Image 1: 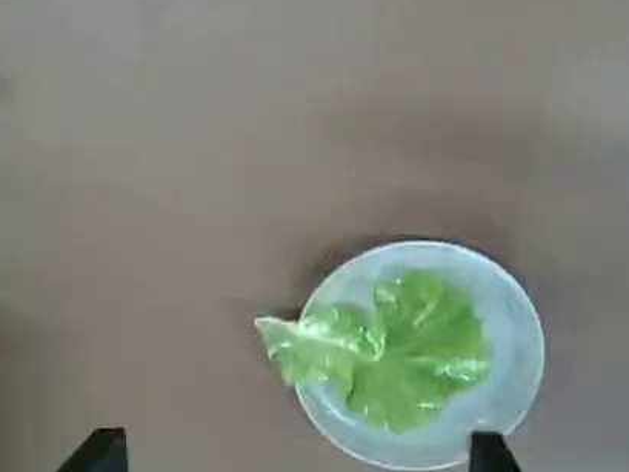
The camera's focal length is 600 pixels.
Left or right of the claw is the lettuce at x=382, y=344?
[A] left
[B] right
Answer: B
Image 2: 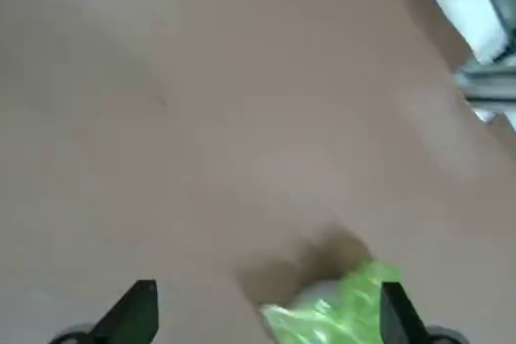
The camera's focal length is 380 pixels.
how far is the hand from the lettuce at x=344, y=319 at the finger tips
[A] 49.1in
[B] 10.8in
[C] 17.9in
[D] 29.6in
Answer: B
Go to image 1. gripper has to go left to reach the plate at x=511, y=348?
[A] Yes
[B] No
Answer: B
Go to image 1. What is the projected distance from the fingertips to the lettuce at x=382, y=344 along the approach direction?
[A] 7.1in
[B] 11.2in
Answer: B
